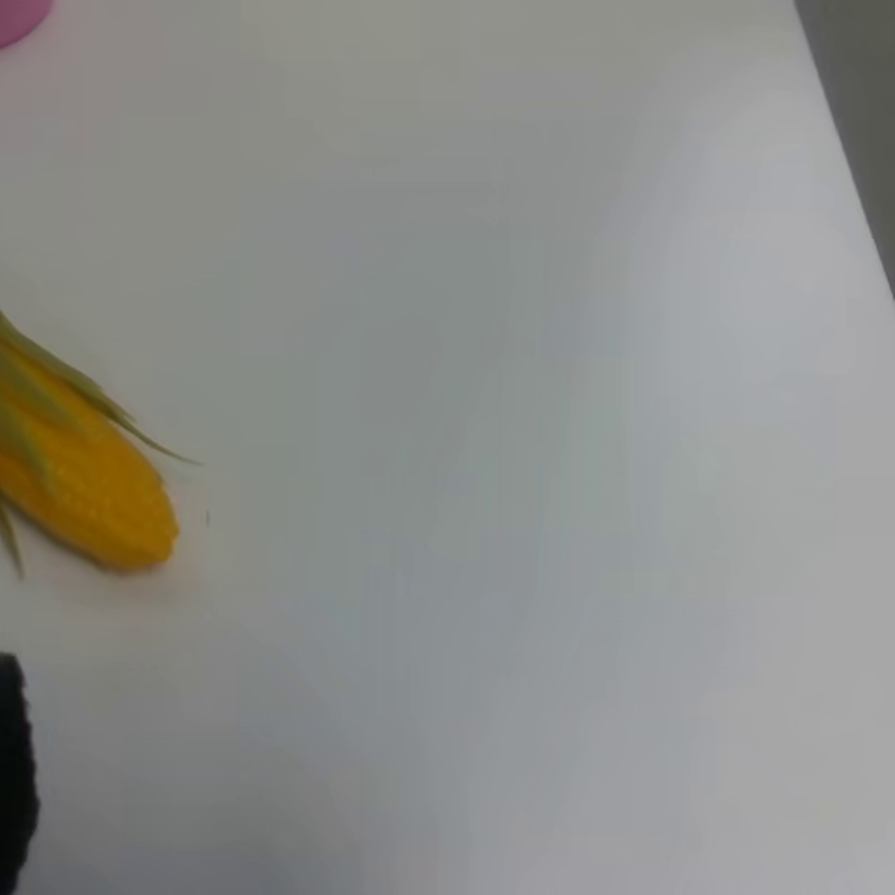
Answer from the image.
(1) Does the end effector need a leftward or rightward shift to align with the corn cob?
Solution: Left.
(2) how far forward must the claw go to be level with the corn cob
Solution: 10.0 inches.
